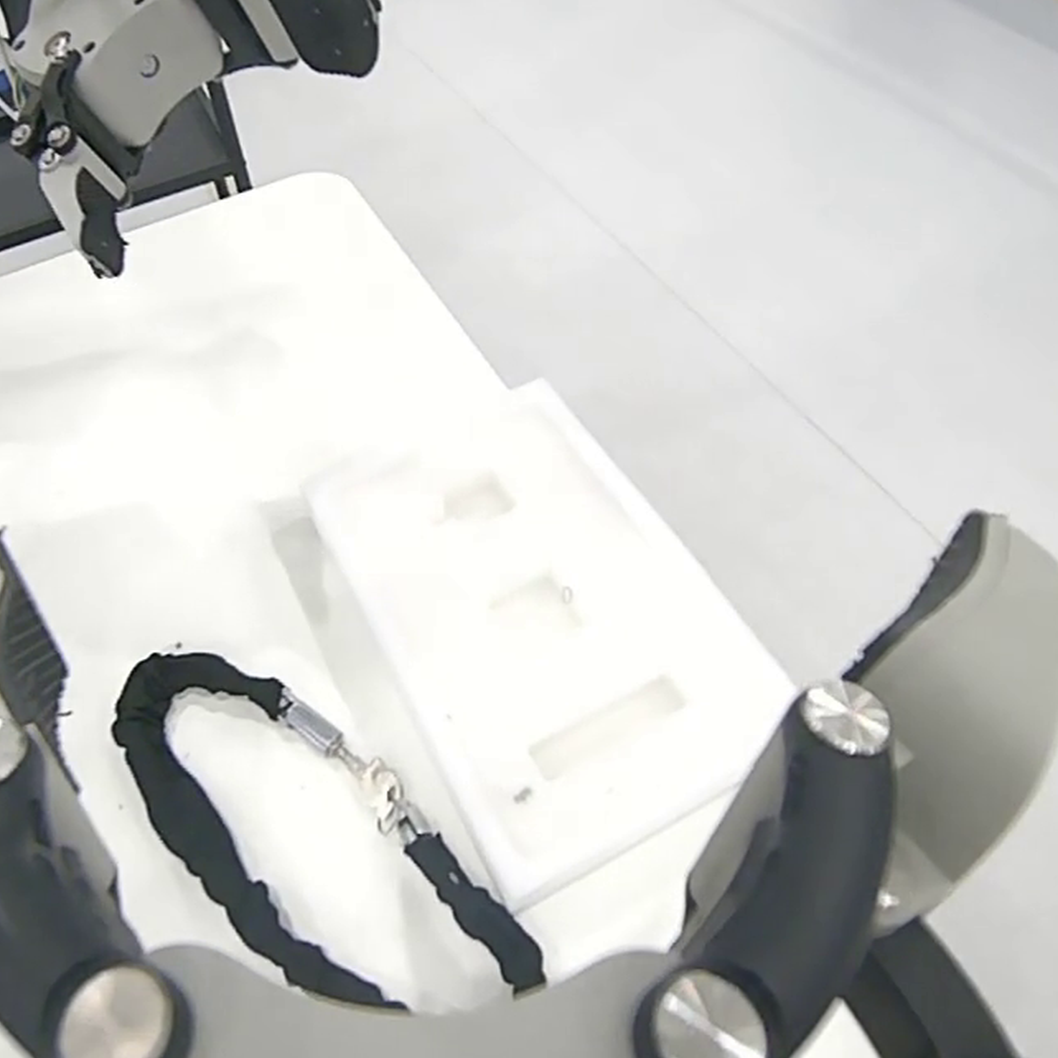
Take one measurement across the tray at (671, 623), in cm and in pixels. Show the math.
True span: about 30.5 cm
Opposite edges: (378, 456), (670, 824)
Apparent span = sqrt((670 - 378)^2 + (824 - 456)^2) = 470 px
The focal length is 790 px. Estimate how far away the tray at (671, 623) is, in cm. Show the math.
Distance from the camera = focal length * true span / apparent span = 790 * 30.5 / 470 = 51.3 cm
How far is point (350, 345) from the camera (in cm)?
67.8
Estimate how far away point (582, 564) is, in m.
0.519
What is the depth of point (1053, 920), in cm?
91.3
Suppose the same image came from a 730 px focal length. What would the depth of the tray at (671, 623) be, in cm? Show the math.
Distance from the camera = focal length * true span / apparent span = 730 * 30.5 / 470 = 47.4 cm
